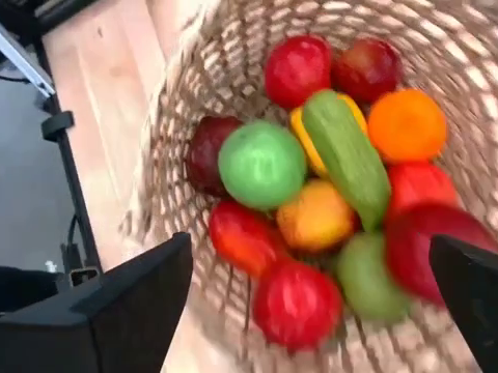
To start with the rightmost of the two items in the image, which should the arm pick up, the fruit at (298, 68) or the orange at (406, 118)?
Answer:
the orange
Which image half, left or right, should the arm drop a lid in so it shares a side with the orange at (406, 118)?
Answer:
right
